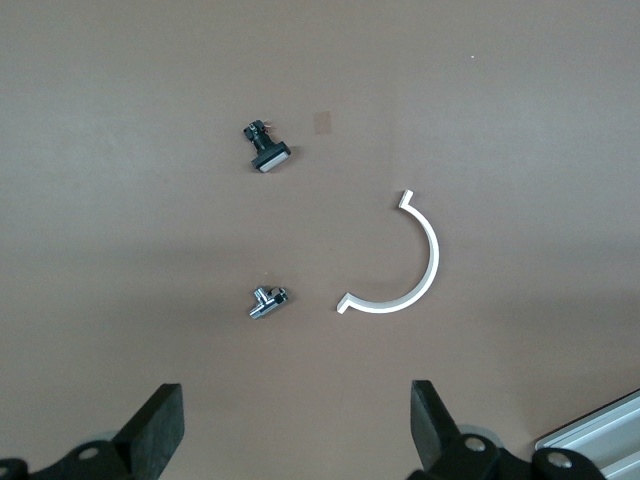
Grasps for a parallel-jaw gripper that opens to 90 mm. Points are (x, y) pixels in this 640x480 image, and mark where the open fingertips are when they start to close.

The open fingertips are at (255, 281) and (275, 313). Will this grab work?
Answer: Yes

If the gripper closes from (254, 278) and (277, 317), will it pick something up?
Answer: Yes

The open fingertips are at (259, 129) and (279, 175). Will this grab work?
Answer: No

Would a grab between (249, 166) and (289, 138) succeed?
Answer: Yes

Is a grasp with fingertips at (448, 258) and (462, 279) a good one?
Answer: No

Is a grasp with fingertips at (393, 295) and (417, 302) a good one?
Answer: No

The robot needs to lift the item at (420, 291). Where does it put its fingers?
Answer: [[414, 275], [433, 286]]

